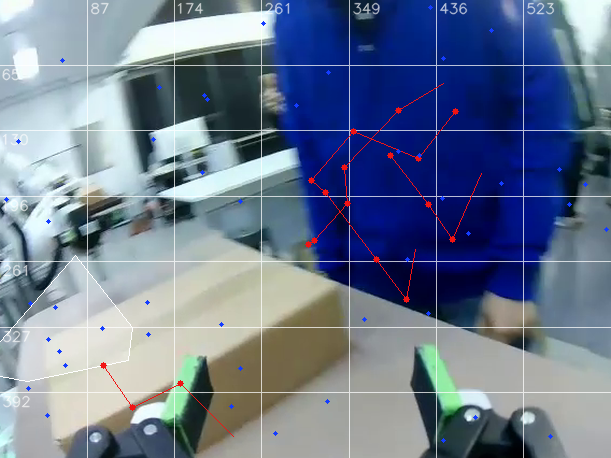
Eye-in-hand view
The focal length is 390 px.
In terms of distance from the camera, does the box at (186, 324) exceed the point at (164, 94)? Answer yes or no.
no
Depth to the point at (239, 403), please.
The depth is 0.38 m.
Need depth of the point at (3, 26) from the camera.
2.26 m.
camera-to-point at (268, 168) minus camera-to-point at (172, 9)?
That's about -3.10 m.
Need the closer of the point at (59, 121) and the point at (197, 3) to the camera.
The point at (59, 121) is closer to the camera.
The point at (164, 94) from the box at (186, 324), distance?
My estimate is 5.85 m.
